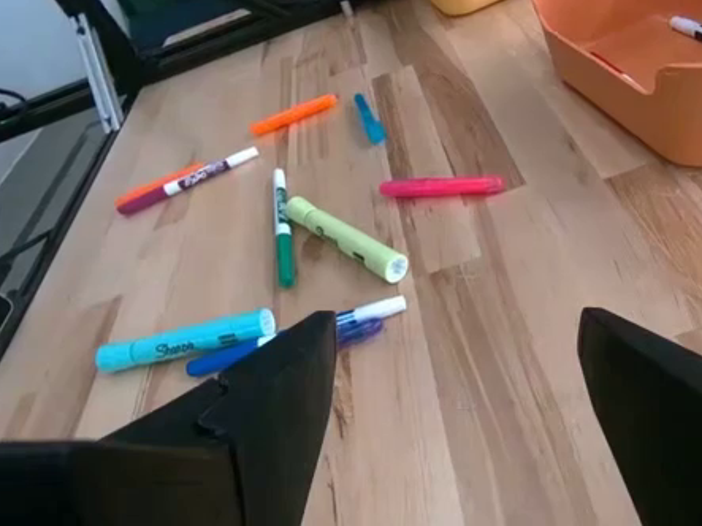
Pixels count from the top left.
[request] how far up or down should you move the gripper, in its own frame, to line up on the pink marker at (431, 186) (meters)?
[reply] 0.035 m down
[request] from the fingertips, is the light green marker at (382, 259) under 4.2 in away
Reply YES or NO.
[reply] NO
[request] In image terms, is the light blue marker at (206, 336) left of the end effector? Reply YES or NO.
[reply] YES
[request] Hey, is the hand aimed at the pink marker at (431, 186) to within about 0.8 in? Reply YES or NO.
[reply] NO
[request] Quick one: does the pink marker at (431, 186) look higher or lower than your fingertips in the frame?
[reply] higher
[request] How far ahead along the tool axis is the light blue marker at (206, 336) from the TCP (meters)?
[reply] 0.177 m
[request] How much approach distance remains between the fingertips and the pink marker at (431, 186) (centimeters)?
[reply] 25.4 cm
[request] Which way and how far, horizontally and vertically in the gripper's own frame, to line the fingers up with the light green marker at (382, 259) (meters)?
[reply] 0.031 m to the left; 0.064 m down
